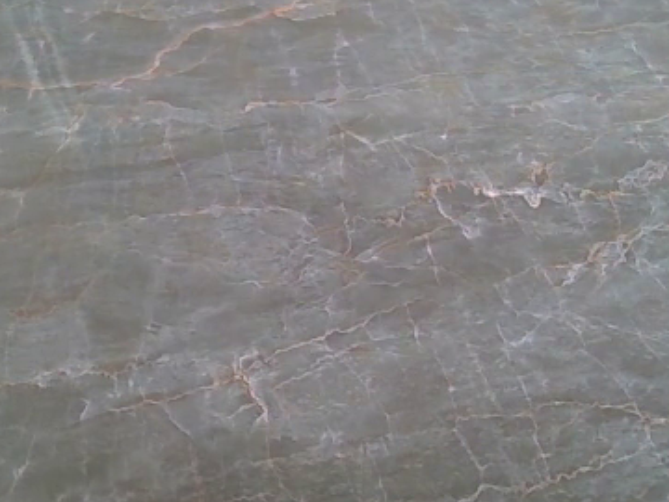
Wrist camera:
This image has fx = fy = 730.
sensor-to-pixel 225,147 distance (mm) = 263
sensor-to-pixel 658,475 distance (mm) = 175
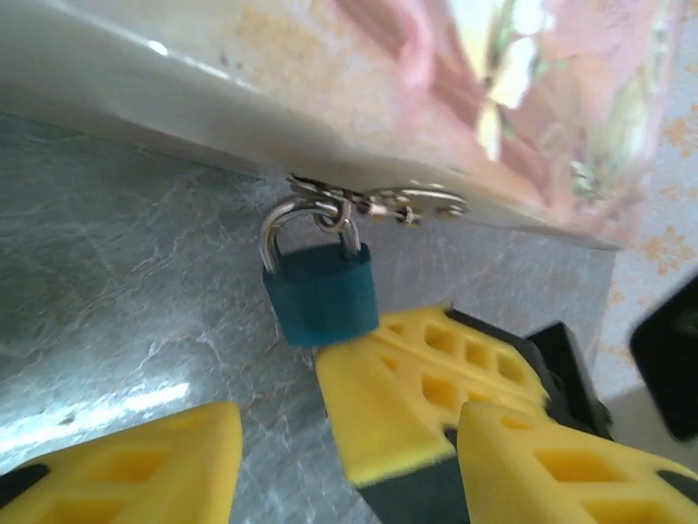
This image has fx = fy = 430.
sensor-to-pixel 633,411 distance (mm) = 139
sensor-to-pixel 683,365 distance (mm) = 117
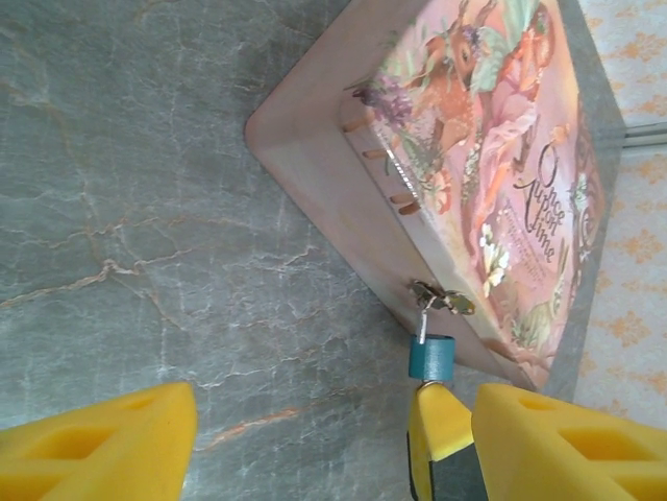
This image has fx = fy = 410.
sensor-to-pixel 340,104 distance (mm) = 147
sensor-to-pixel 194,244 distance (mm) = 192
